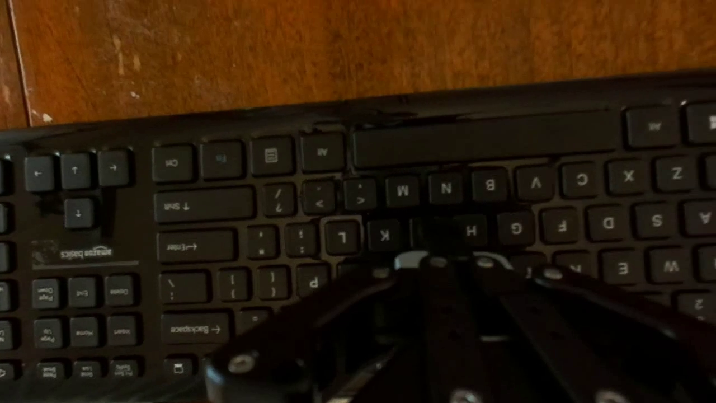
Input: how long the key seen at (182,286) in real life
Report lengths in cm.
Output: around 2.3 centimetres
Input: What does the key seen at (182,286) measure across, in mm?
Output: around 14 millimetres
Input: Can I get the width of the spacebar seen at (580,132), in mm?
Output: around 17 millimetres
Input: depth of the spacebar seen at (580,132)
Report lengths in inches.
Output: around 6.9 inches
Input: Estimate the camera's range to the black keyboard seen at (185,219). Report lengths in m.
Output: around 0.191 metres
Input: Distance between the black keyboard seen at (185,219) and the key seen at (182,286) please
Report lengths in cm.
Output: around 3.1 centimetres
